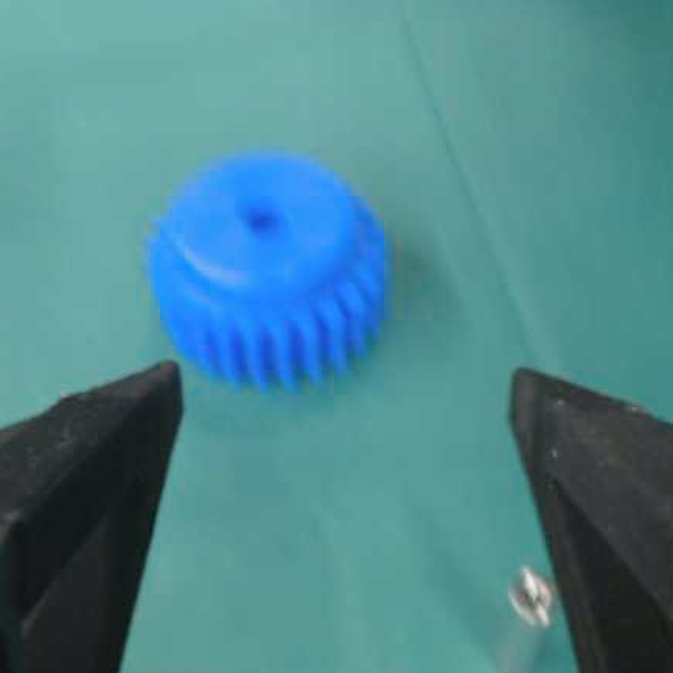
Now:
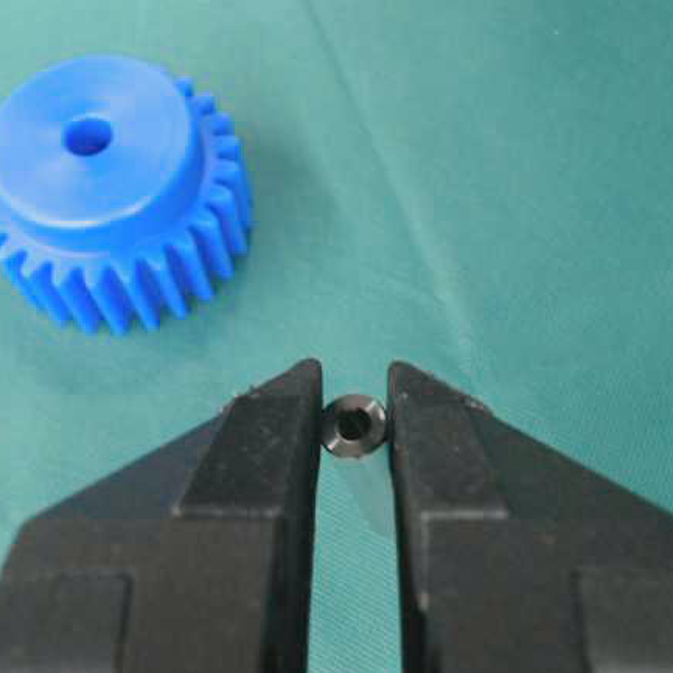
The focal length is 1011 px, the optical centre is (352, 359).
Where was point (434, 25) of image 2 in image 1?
[558, 165]
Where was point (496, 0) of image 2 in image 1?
[614, 150]
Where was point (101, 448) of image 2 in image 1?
[231, 485]
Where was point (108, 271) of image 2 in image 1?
[259, 327]
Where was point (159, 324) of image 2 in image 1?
[296, 386]
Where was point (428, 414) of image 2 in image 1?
on the gripper
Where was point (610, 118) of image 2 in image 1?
out of view
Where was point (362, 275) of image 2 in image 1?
[479, 365]
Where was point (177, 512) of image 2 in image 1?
on the gripper
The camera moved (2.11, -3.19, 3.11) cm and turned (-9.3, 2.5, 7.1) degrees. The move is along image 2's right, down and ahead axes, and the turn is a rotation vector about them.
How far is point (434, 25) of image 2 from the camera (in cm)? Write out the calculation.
Match in image 1: (558, 165)
Lens distortion: small
Corrected for the turn = (558, 165) rotated by (9.3, -2.5, -7.1) degrees = (484, -32)
Shift in y = -32 - 25 = -57 px
Pixels from centre = -32 - 359 = -391 px
Depth = (focal length * move down - pixels from centre * move ahead) / shift = (1011 * (-3.19) - (-391) * 3.11) / (-57) = (-3225.09 - (-1216.01)) / (-57) = -2009.08 / (-57) = 35.2 cm
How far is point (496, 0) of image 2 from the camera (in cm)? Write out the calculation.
Match in image 1: (614, 150)
Lens distortion: small
Corrected for the turn = (614, 150) rotated by (9.3, -2.5, -7.1) degrees = (540, -55)
Shift in y = -55 - 0 = -55 px
Pixels from centre = -55 - 359 = -414 px
Depth = (focal length * move down - pixels from centre * move ahead) / shift = (1011 * (-3.19) - (-414) * 3.11) / (-55) = (-3225.09 - (-1287.54)) / (-55) = -1937.55 / (-55) = 35.2 cm
